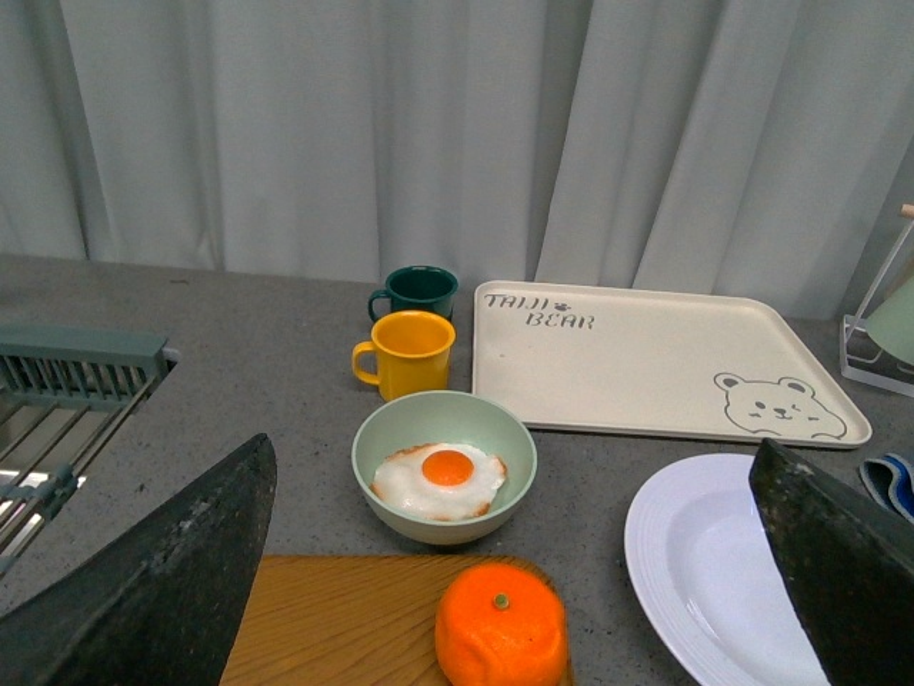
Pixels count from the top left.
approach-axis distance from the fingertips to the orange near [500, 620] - 11 cm
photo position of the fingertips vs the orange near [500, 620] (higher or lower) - higher
